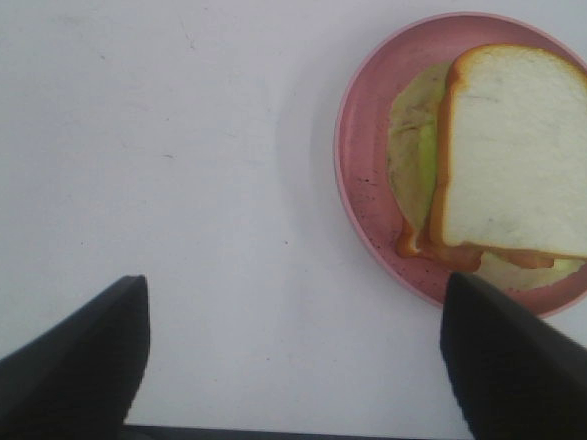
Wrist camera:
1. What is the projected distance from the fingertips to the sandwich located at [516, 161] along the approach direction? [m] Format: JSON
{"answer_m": 0.187}
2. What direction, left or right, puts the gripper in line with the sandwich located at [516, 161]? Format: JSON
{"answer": "right"}
